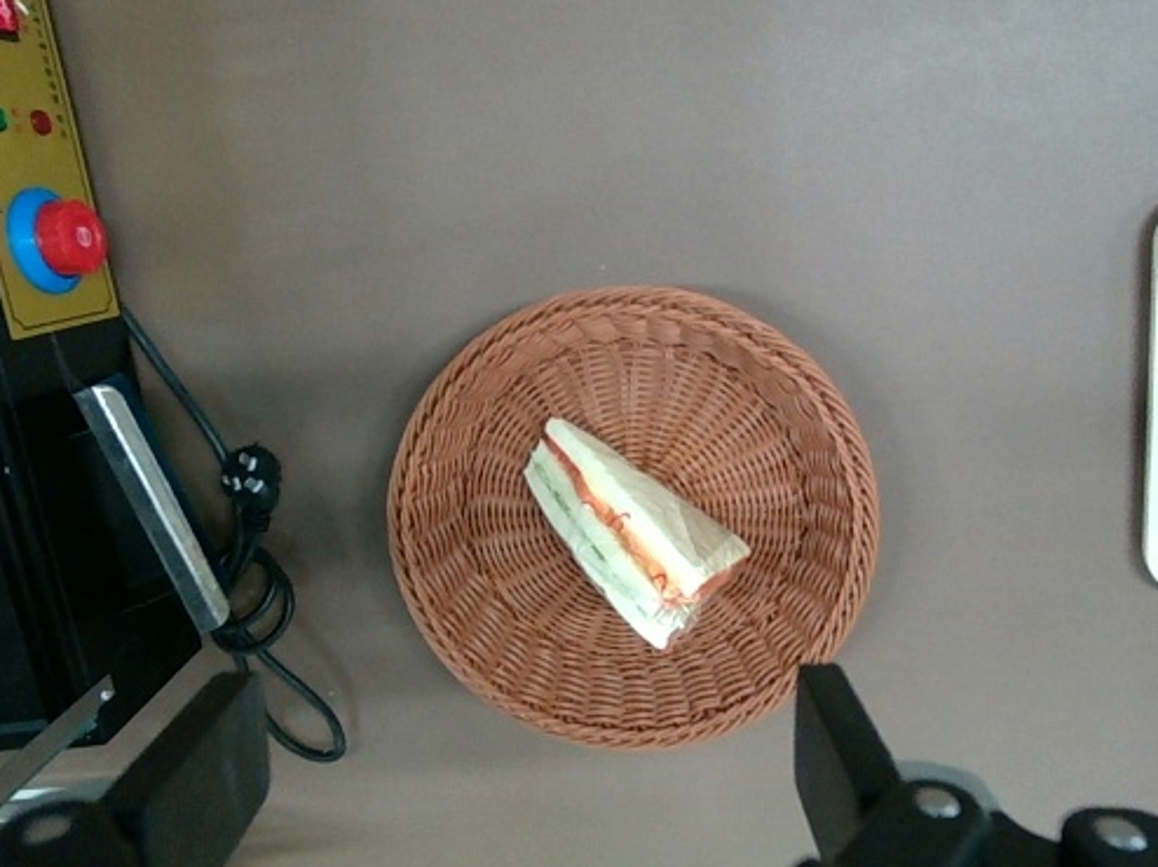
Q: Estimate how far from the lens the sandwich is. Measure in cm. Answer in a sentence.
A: The camera sees the sandwich at a depth of 49.6 cm.
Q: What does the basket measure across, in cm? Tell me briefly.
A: The basket is approximately 29.1 cm in width.
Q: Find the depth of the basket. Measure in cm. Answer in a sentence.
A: From where the picture was taken, the basket is about 58.9 cm away.
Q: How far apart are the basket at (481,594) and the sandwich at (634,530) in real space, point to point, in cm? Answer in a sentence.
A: Going straight from the basket to the sandwich covers 14.8 cm.
